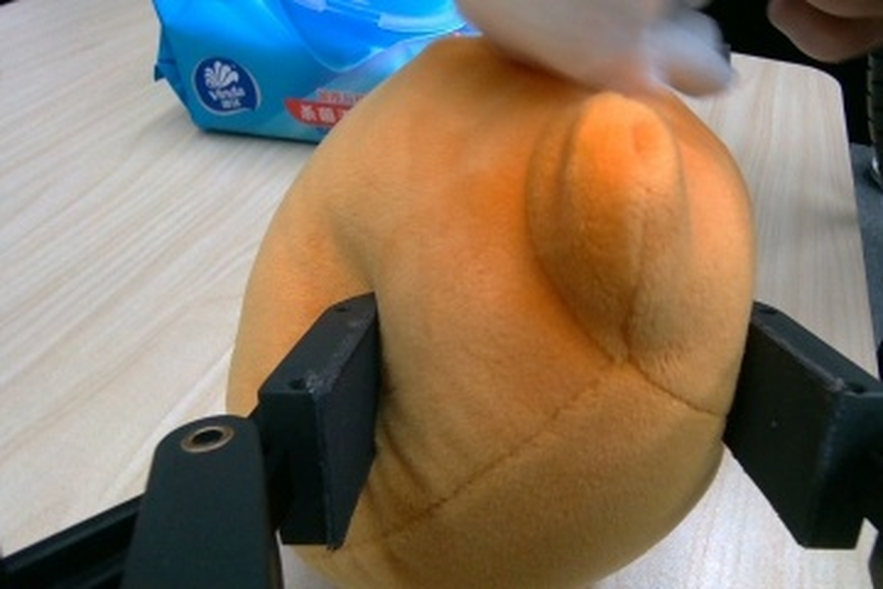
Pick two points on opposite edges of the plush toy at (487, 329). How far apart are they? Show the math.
True size ≈ 8.6 cm
Opposite edges: (251, 278), (735, 383)
Size in the image = √((735 - 251)² + (383 - 278)²) = 495 px
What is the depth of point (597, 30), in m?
0.077
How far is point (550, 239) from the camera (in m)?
0.072
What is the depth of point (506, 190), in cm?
7.7
